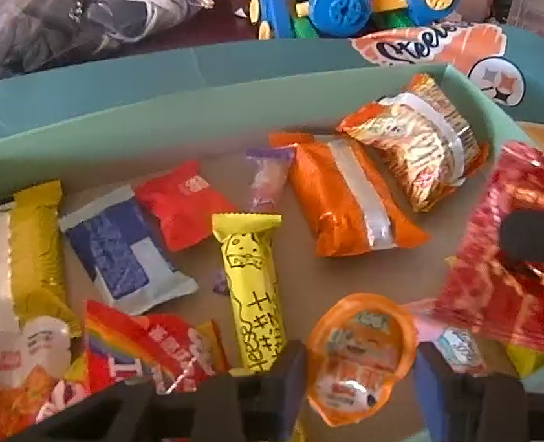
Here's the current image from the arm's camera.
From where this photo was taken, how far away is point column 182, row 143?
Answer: 315 mm
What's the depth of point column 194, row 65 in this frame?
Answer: 416 mm
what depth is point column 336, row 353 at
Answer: 138 mm
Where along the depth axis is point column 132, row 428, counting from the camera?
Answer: 78 mm
